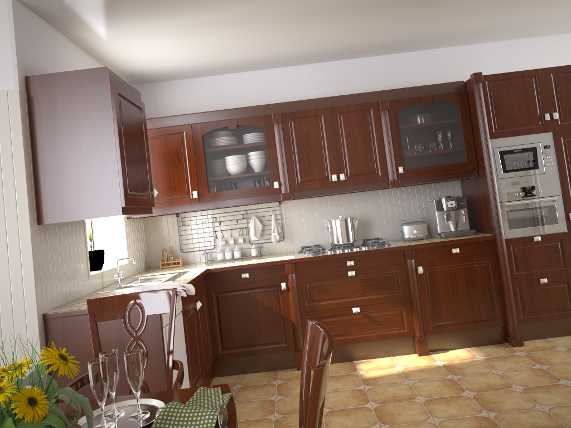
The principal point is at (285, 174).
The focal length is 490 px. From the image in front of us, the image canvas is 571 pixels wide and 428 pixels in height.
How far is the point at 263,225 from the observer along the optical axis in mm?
4309

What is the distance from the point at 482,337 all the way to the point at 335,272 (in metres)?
1.19

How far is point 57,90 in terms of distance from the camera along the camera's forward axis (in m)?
2.56

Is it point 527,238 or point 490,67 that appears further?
point 490,67

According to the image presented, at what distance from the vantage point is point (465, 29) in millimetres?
3946

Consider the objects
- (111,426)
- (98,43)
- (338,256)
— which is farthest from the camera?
(338,256)

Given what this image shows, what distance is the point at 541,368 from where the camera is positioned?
3.11 meters

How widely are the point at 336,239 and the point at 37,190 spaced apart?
223 cm

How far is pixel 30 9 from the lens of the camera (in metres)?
2.71

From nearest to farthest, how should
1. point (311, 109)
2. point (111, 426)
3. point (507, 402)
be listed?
point (111, 426) → point (507, 402) → point (311, 109)

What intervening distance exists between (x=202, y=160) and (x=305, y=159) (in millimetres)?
813

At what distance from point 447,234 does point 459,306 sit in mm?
540

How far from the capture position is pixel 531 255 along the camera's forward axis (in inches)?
145

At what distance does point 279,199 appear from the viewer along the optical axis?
3878mm

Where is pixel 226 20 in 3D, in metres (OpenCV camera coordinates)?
(-0.39, -1.00, 3.20)

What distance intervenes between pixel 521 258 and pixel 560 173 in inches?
28.2

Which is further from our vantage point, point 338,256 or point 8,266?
point 338,256

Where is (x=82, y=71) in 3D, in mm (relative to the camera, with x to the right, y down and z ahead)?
(-1057, -537, 2570)

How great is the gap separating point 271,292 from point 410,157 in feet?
4.92

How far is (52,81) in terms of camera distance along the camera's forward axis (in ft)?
8.43

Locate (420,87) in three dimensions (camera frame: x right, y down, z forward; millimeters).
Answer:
(1077, -692, 3926)

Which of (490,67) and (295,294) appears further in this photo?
(490,67)

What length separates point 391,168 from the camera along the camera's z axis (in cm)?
384
